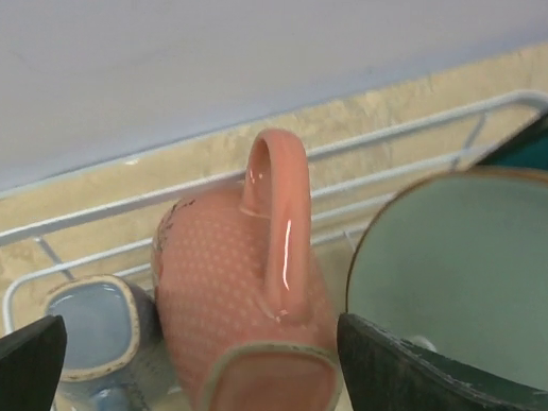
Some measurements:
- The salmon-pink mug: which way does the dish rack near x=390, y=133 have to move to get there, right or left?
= left
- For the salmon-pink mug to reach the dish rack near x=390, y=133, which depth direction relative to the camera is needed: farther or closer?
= farther
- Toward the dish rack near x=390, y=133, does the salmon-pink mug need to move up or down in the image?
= up
